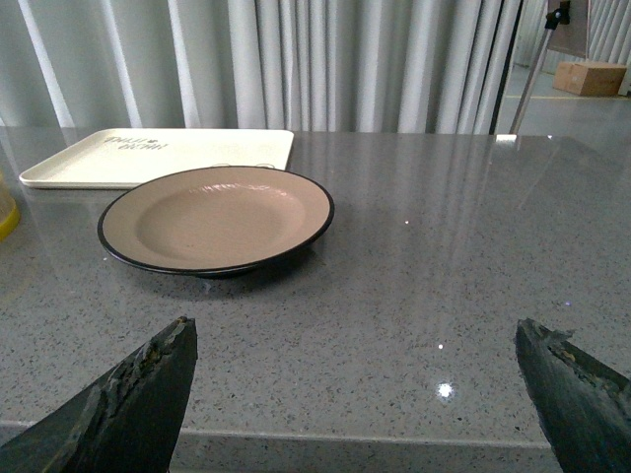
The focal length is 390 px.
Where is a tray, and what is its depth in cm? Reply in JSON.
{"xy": [116, 158], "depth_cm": 64.8}
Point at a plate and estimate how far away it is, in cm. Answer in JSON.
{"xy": [211, 222], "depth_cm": 42.0}
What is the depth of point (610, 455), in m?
0.071
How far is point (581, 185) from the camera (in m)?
0.567
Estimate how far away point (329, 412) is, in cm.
24.6
